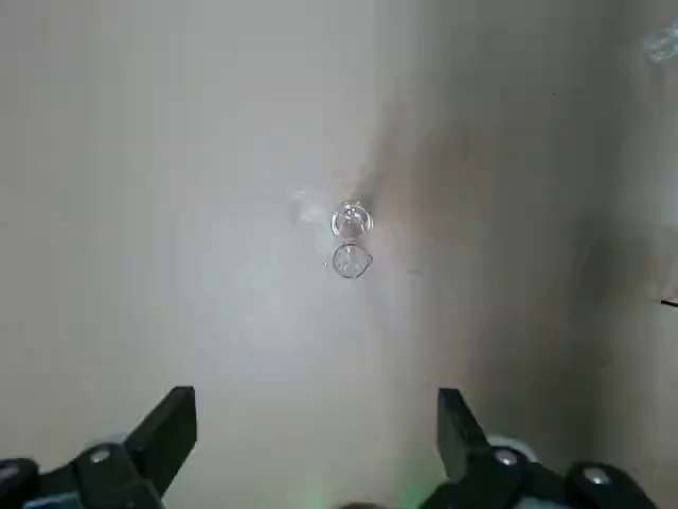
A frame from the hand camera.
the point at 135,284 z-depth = 607 mm.
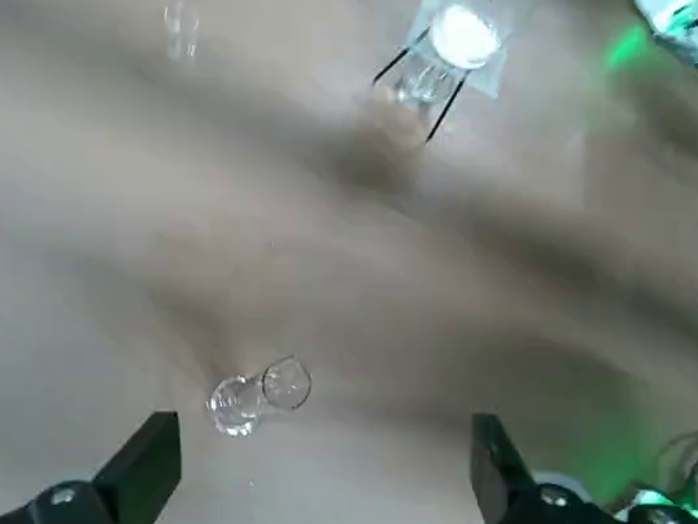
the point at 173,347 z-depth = 509 mm.
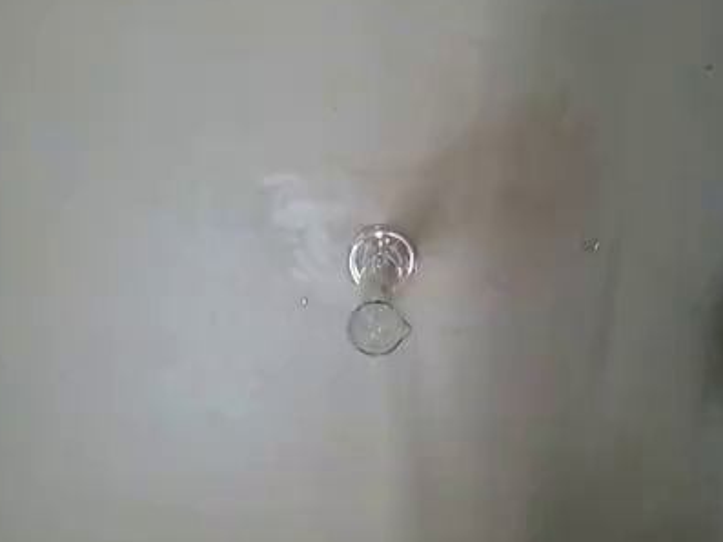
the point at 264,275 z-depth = 610 mm.
